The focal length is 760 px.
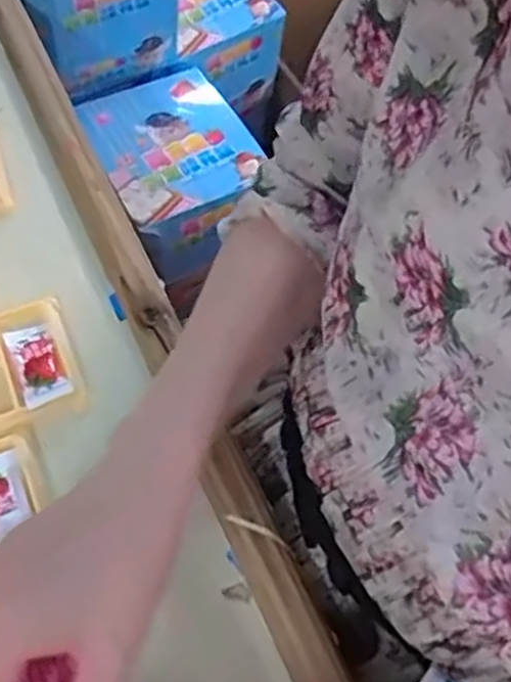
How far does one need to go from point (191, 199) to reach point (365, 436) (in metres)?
0.411

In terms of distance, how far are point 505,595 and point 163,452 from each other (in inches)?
5.51

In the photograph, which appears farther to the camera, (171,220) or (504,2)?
(171,220)

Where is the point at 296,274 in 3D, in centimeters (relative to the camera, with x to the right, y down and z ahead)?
(2.0, -3.2, 36.6)

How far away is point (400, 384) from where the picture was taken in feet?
0.991

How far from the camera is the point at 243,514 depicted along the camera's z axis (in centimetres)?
42.1

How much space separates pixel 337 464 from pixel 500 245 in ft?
0.527

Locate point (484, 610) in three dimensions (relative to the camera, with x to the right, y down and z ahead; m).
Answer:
(0.081, 0.095, 0.282)

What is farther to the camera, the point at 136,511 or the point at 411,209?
the point at 136,511

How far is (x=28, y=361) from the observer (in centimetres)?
45.4

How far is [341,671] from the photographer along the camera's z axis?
1.303 ft

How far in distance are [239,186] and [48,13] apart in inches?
8.82

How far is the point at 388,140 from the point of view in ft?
0.965

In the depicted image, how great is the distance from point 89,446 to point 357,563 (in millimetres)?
169

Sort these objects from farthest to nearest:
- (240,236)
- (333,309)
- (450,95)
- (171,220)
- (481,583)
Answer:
(171,220), (240,236), (333,309), (481,583), (450,95)

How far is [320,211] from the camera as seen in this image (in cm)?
37.5

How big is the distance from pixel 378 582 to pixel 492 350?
15.9 cm

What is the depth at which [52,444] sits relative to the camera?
443mm

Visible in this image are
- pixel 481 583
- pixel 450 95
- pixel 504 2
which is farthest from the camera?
pixel 481 583

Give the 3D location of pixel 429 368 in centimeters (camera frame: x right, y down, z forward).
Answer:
(6.4, 1.0, 28.8)

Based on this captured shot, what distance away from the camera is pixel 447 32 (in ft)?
0.818

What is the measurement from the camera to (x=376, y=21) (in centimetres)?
30.7
